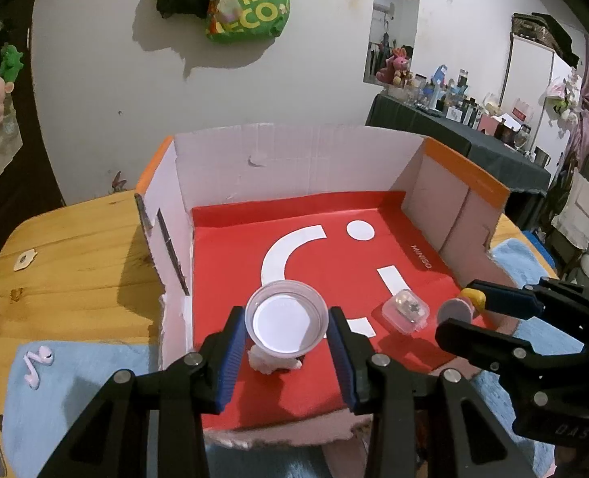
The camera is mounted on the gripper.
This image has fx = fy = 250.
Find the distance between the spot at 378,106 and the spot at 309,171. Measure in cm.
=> 118.7
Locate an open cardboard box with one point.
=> 298,161
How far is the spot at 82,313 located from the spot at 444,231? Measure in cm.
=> 39.2
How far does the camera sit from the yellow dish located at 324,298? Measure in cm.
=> No yellow dish in view.
